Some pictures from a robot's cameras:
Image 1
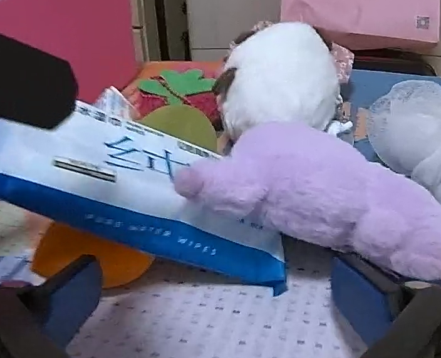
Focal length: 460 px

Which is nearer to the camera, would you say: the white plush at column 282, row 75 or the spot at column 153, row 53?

the white plush at column 282, row 75

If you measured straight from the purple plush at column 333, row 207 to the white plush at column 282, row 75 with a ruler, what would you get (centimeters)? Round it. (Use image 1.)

12 cm

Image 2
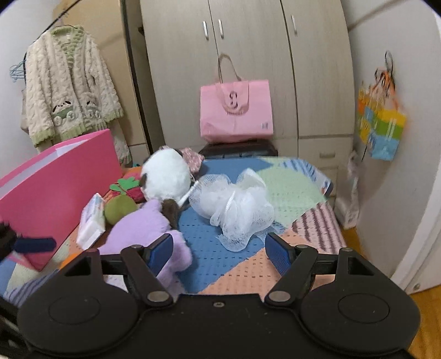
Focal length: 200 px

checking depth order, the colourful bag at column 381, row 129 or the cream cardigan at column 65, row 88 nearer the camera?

the colourful bag

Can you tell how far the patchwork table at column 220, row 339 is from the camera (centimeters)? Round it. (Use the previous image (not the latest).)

17 cm

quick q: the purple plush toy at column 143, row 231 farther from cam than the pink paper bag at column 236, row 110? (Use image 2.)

no

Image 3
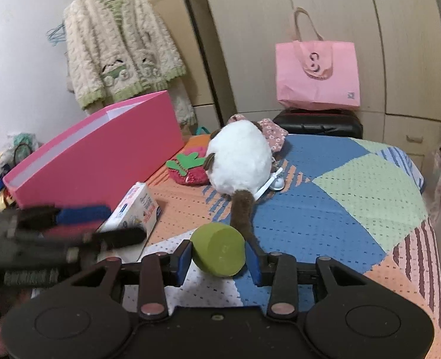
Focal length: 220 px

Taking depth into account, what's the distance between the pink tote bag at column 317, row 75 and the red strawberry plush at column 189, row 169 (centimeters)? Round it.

68 cm

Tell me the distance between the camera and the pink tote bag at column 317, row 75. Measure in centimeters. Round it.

68 cm

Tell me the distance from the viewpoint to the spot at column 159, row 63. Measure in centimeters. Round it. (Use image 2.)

86 cm

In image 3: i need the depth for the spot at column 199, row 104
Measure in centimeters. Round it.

123 cm

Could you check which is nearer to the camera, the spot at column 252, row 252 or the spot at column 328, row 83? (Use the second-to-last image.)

the spot at column 252, row 252

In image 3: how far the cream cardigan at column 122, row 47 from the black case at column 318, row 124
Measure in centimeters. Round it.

88 cm

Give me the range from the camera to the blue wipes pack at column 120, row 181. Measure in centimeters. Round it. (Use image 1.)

16 cm

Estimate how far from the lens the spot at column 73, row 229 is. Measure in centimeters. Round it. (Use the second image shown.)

26 cm

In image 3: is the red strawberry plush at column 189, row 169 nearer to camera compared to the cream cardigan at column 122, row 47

yes

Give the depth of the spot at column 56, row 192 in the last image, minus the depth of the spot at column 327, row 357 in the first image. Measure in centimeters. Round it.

5 cm

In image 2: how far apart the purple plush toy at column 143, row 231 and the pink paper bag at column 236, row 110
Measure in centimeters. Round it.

77 cm

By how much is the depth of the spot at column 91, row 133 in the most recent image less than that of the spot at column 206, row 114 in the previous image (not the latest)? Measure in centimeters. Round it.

63 cm

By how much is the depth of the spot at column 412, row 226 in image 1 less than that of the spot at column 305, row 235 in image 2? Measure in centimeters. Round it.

3 cm

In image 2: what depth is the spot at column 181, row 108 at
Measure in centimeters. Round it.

97 cm

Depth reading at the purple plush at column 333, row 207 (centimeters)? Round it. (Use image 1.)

16 cm

